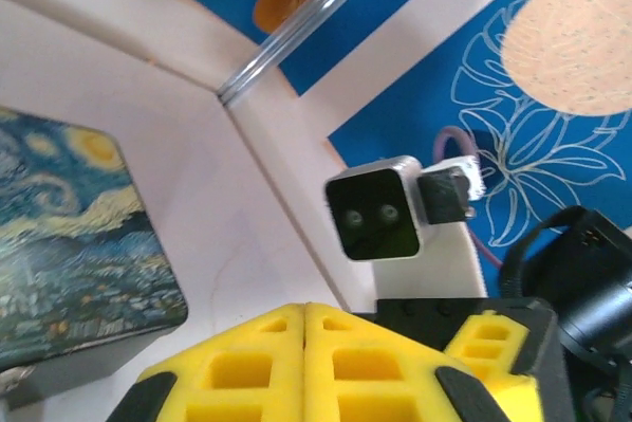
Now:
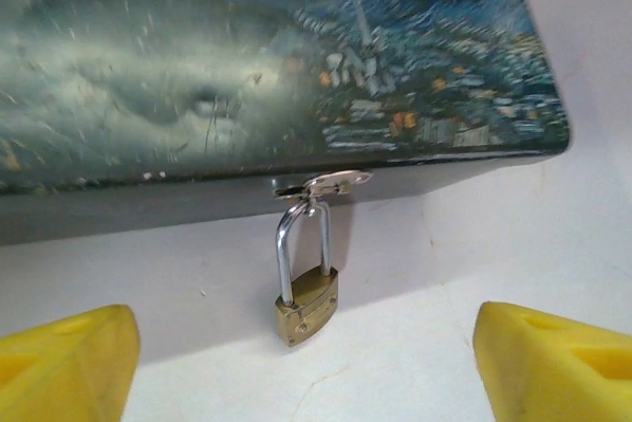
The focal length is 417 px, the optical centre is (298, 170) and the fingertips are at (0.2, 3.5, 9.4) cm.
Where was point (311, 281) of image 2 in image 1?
out of view
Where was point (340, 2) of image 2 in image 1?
[11, 261]
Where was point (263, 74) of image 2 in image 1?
out of view
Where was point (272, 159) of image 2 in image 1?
out of view
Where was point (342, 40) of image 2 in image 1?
[11, 286]
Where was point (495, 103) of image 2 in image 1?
[129, 302]
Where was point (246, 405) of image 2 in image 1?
out of view
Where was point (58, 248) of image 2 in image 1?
out of view
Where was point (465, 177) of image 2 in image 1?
[136, 352]
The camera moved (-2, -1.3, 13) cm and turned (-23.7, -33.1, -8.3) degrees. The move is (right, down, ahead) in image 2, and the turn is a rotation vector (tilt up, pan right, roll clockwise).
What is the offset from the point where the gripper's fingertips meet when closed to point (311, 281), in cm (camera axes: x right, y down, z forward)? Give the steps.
In image 1: out of view, so can't triangulate
Depth: about 17.0 cm
Right of the camera = (x - centre x) * depth / focal length = (311 - 298) * 17.0 / 417 = 0.5 cm
Down from the camera = (y - centre y) * depth / focal length = (281 - 170) * 17.0 / 417 = 4.5 cm
From the fingertips = (right, down, depth) - fingertips = (0.5, 4.5, 17.0) - (0.2, 3.5, 9.4) = (0.3, 1.0, 7.6) cm
Between the fingers? no
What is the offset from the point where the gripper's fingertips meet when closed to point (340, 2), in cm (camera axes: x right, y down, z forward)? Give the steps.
In image 1: (11, 261)
Lens distortion: small
Corrected for the turn = (11, 261) rotated by (23.7, 33.1, 8.3) degrees = (292, 62)
Disparity in y = 62 - 2 = 60 px
Pixels from centre = 62 - 170 = -108 px
Depth = (focal length * move down - pixels from centre * move ahead) / disparity = (417 * (-1.3) - (-108) * 13) / 60 = (-542.1 - (-1404)) / 60 = 861.9 / 60 = 14.4 cm
Right of the camera = (x - centre x) * depth / focal length = (340 - 298) * 14.4 / 417 = 1.5 cm
Down from the camera = (y - centre y) * depth / focal length = (2 - 170) * 14.4 / 417 = -5.8 cm
From the fingertips = (right, down, depth) - fingertips = (1.5, -5.8, 14.4) - (0.2, 3.5, 9.4) = (1.3, -9.3, 5.0) cm
Between the fingers? no
